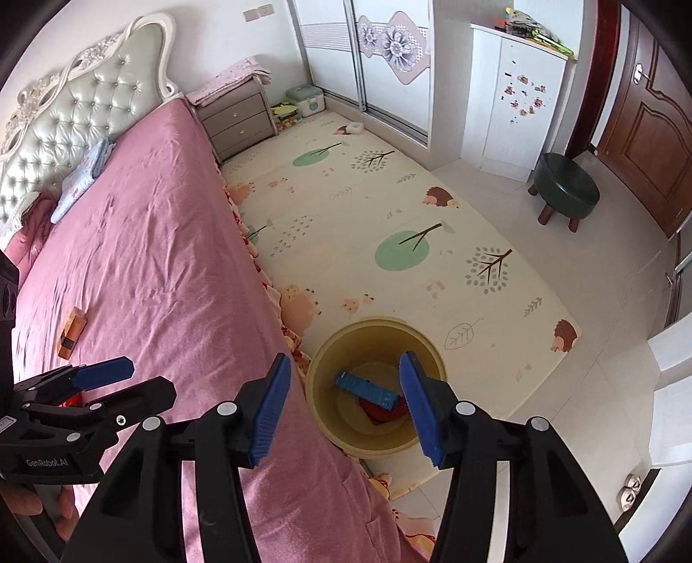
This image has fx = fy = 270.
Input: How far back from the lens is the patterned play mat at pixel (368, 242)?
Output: about 98 cm
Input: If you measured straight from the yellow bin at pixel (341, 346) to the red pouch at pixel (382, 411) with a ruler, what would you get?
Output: about 24 cm
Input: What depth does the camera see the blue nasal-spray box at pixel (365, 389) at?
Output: about 65 cm
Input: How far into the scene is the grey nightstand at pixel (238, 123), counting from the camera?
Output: about 128 cm
